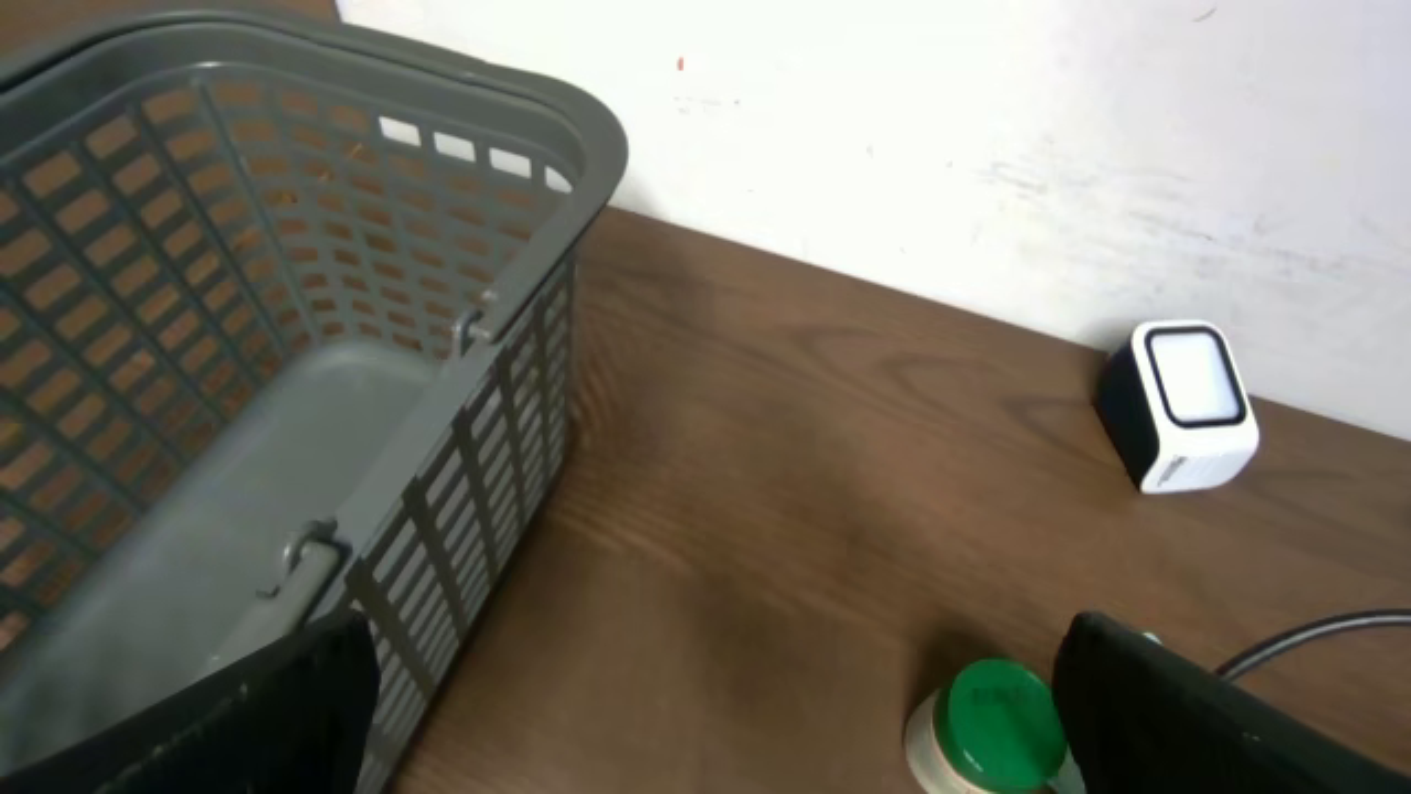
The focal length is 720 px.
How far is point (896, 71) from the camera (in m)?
0.548
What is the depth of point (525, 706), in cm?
44.4
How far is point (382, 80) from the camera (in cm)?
37.6
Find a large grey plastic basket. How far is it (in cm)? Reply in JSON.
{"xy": [305, 195], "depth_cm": 45.0}
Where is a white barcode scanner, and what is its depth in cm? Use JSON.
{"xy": [1173, 400], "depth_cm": 55.1}
